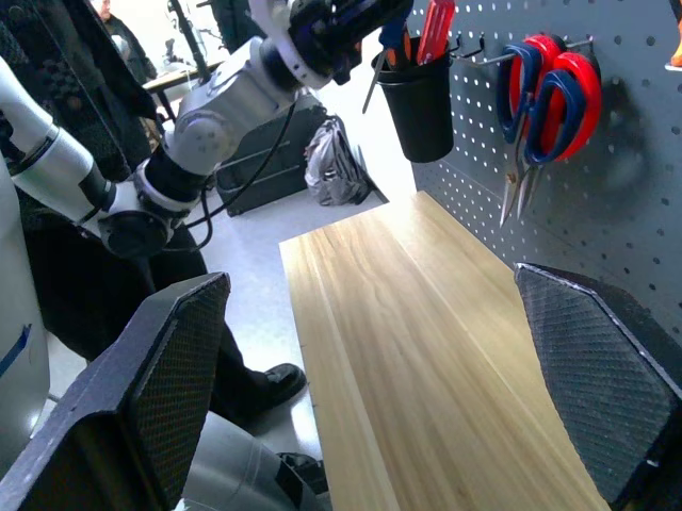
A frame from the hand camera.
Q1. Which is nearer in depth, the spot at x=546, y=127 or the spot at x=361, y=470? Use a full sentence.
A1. Weighing the spot at x=546, y=127 against the spot at x=361, y=470 for camera distance, the nearer is the spot at x=546, y=127.

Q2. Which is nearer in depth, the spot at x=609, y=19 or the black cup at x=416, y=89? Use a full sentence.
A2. Weighing the spot at x=609, y=19 against the black cup at x=416, y=89 for camera distance, the nearer is the spot at x=609, y=19.

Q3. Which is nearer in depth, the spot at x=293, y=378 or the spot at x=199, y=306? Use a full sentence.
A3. Weighing the spot at x=293, y=378 against the spot at x=199, y=306 for camera distance, the nearer is the spot at x=199, y=306.

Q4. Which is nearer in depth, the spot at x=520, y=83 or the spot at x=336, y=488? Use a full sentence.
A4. Weighing the spot at x=520, y=83 against the spot at x=336, y=488 for camera distance, the nearer is the spot at x=520, y=83.

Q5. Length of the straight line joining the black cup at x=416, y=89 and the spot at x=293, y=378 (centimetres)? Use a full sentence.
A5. The black cup at x=416, y=89 and the spot at x=293, y=378 are 105.0 cm apart.

